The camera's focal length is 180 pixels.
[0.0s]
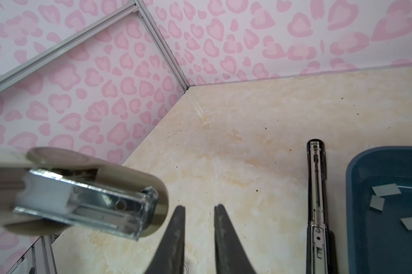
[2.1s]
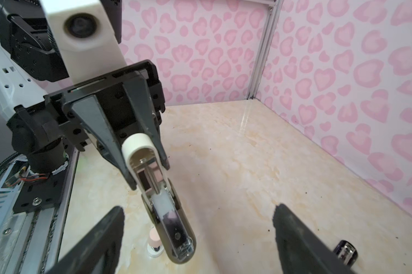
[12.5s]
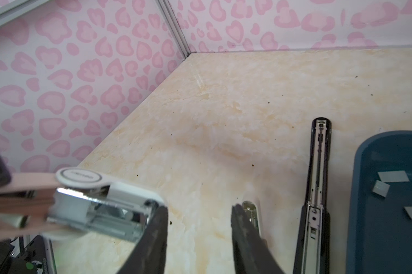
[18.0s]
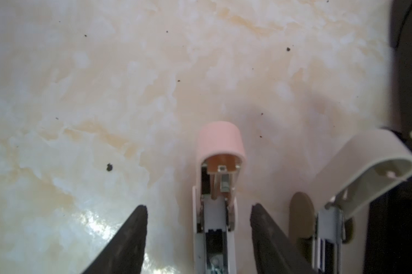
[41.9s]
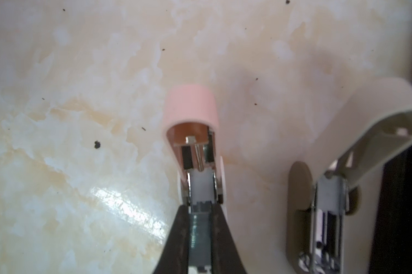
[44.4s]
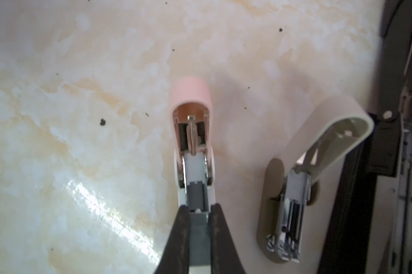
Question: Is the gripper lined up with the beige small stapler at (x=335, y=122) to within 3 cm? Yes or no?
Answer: no

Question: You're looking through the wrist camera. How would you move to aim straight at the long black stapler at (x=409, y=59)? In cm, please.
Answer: 16.4 right and 5.7 up

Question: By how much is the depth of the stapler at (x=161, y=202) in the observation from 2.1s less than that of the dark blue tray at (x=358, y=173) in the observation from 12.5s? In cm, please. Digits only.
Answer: 4.3

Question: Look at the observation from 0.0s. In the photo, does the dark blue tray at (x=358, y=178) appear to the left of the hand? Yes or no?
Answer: no

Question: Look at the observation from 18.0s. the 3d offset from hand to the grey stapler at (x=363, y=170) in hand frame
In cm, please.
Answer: 7.7 right, 2.6 up and 0.1 forward

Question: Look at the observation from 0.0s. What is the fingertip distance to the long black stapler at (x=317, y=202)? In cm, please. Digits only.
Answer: 25.2

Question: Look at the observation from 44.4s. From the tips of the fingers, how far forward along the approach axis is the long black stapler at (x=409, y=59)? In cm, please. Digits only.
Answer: 7.9

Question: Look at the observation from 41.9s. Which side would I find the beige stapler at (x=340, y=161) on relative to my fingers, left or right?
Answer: right

